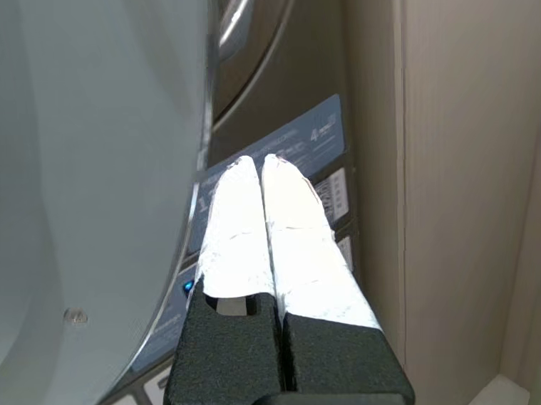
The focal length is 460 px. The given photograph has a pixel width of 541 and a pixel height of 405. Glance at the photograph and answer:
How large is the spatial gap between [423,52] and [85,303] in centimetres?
69.2

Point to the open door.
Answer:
(63, 167)

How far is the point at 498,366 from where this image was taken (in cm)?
161.9

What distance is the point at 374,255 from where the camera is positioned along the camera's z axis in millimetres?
929

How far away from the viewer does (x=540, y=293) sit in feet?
4.597

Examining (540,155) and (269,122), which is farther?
(540,155)

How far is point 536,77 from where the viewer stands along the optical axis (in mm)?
984

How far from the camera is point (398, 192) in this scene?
840 millimetres

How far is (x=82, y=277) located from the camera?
149 mm

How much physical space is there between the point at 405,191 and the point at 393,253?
15.0 cm

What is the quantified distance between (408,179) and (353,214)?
123 mm

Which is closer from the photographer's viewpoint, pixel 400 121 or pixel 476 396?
pixel 400 121

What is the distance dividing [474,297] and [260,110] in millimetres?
967

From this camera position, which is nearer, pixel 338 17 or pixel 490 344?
pixel 338 17

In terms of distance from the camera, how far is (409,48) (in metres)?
0.697

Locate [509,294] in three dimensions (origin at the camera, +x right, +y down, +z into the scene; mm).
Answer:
(687, 265, 1440)

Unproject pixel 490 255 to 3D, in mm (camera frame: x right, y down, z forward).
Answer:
(542, 132, 1229)

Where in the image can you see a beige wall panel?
(462, 145)

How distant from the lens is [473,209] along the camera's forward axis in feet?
3.494
